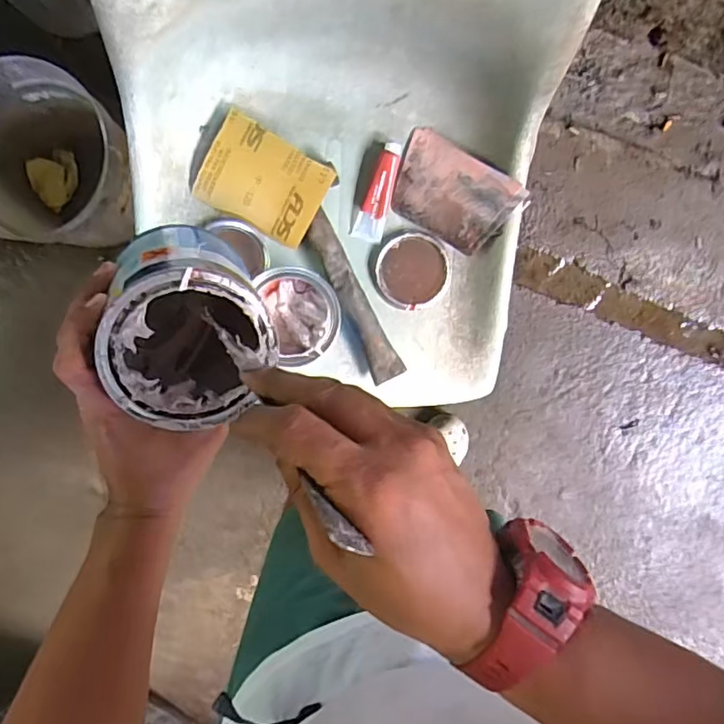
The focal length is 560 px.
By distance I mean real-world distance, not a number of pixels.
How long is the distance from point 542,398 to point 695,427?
37.3 cm

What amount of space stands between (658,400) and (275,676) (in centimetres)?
114.5

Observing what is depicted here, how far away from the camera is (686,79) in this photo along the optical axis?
130.9 centimetres

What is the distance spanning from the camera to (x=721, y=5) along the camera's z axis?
42.22 inches

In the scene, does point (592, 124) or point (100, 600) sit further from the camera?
point (592, 124)

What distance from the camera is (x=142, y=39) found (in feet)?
1.573

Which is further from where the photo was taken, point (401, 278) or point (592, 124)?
point (592, 124)

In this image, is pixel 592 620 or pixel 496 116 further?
pixel 496 116

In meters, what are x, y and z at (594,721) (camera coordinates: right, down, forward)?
(0.103, 0.160, 0.249)

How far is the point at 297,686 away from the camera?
500 mm

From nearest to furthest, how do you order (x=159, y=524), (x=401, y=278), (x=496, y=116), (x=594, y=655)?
(x=594, y=655)
(x=159, y=524)
(x=496, y=116)
(x=401, y=278)

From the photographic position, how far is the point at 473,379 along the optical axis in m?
0.734

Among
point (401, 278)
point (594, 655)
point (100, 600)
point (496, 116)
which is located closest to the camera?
point (594, 655)

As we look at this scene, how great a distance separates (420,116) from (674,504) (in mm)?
1152

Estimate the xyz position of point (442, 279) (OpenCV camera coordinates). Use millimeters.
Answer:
(103, -106, 715)

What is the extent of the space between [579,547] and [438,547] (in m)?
1.216

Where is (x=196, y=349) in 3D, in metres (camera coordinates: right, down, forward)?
(-0.124, -0.010, 0.421)

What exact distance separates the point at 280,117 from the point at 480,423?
2.884ft

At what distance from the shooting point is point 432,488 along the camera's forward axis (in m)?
0.247

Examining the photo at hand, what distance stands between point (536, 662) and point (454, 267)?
524mm

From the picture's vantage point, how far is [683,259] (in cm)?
127.9

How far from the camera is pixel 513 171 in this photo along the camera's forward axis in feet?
2.130

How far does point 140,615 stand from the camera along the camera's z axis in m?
0.364
